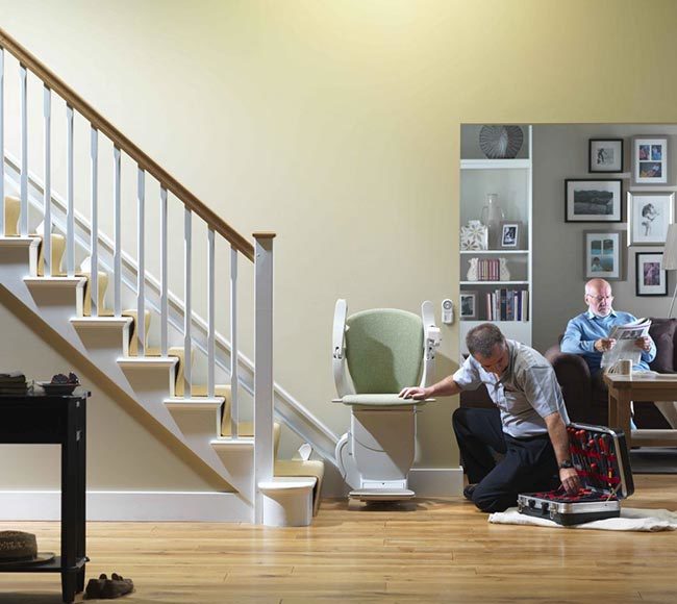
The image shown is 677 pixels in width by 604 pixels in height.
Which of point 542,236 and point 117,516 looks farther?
point 542,236

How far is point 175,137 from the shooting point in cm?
608

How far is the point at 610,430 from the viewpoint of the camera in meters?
5.14

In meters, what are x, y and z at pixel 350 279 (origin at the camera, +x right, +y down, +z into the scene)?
(0.07, -0.12, 6.10)

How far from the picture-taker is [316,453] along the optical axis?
239 inches

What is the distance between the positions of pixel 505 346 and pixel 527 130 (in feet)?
14.4

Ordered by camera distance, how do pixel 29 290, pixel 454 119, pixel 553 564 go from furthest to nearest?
pixel 454 119, pixel 29 290, pixel 553 564

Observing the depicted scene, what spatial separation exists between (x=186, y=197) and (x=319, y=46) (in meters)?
1.41

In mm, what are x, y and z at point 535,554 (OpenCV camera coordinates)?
(810, 1036, 4527)

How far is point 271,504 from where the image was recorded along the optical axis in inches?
203

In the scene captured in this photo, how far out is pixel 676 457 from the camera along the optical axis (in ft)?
24.7

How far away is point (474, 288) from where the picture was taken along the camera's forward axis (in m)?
9.29

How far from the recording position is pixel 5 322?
5.25 metres

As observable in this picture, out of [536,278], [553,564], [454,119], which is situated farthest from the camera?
[536,278]

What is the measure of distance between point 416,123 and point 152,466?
7.67 ft

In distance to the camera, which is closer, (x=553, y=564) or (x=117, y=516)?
(x=553, y=564)

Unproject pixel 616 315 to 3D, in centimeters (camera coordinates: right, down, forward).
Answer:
(183, 9, 728)

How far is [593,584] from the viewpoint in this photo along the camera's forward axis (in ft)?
13.2

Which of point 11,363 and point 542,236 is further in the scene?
point 542,236

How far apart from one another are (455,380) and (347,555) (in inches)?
54.9

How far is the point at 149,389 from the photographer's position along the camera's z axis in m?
5.20

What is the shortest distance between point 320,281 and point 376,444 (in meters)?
0.98

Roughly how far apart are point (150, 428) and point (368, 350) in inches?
50.7
